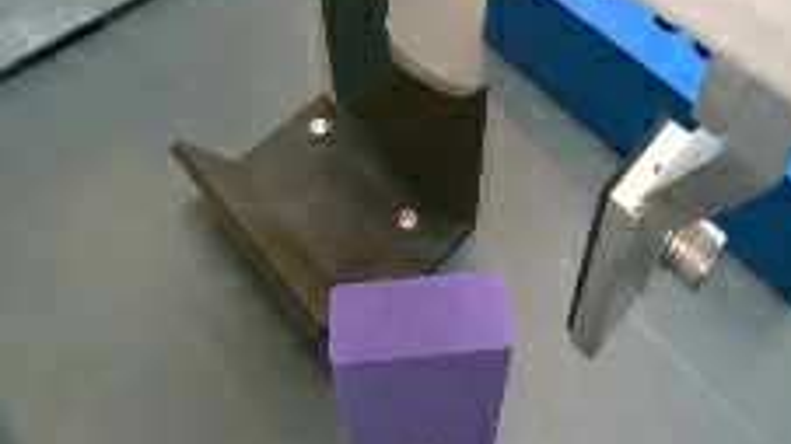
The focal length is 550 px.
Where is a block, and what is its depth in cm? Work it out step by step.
Position in the image: (418, 361)
Edges: (341, 401), (502, 386)
Apparent size = sqrt((502 - 341)**2 + (401 - 386)**2) = 162 px
True size ~ 4.9 cm
Distance from the camera = focal length * true size / apparent size = 550 * 4.9 / 162 = 16.6 cm
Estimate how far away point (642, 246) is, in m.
0.115
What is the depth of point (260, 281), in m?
0.285
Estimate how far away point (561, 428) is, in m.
0.252
